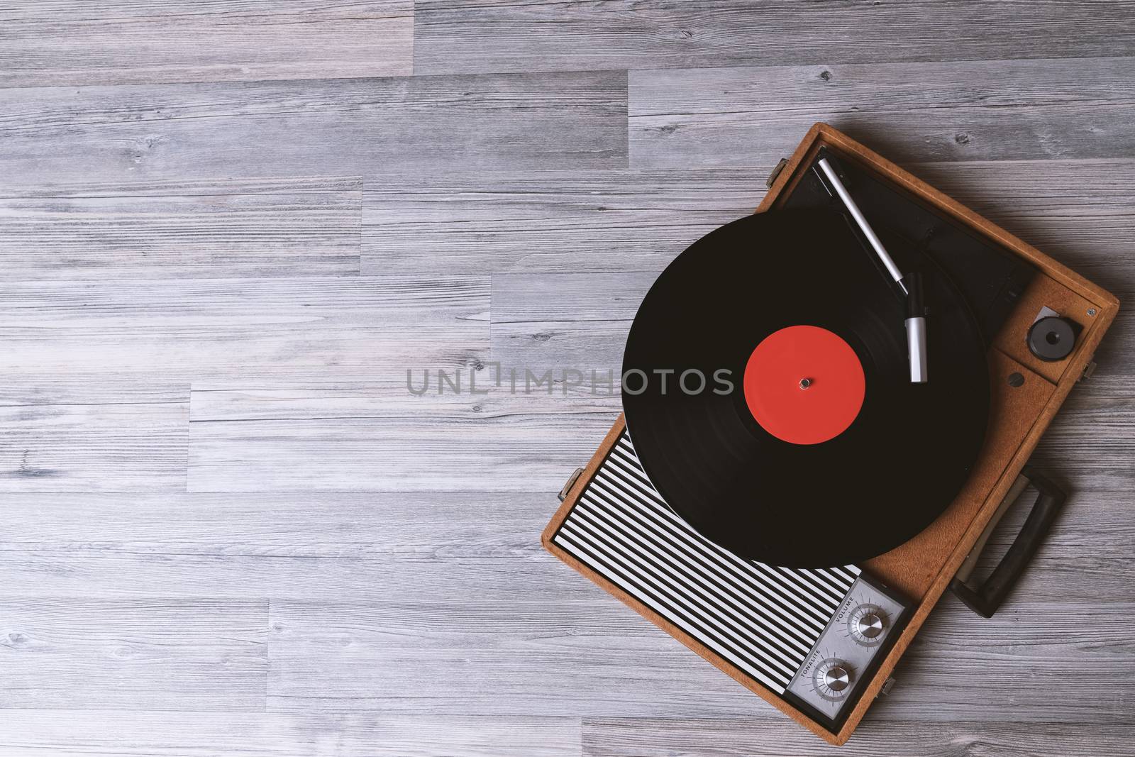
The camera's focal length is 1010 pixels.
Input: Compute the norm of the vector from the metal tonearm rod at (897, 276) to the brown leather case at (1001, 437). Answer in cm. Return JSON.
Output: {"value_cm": 16.3}
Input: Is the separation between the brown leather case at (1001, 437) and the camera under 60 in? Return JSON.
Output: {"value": true}
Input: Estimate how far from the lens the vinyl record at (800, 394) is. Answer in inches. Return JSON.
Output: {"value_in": 33.0}
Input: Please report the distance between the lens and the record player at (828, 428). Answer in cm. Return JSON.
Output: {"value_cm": 83.6}
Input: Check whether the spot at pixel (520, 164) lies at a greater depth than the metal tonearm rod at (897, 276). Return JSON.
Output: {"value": true}
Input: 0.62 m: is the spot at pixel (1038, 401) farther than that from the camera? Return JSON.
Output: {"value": true}
